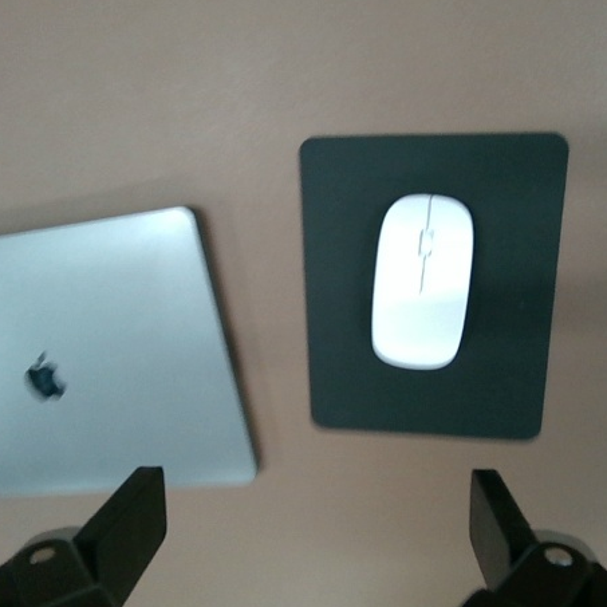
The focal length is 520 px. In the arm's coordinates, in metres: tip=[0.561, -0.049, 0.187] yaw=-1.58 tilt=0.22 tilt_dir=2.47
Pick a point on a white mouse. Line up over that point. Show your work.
White mouse: at (424, 256)
Spot straight below the gripper: (371, 324)
Gap right in the image ≈ 0.034 m
Gap up in the image ≈ 0.045 m
Image right, in the arm's axes = (cos(yaw), sin(yaw)) = (cos(-1.58), sin(-1.58)) = (-0.009, -1.000)
Image up, in the arm's axes = (-sin(yaw), cos(yaw)) = (1.000, -0.009)
Move = gap right × image right + gap up × image up = 0.034 × (-0.009, -1.000) + 0.045 × (1.000, -0.009) = (0.045, -0.034) m
Target = tip + move = (0.561, -0.049) + (0.045, -0.034) = (0.606, -0.083) m
Distance to move = √(0.045² + (-0.034)²) = 0.056 m
Already lined up (within 0.02 m)? 0.056 ≥ 0.02, so no
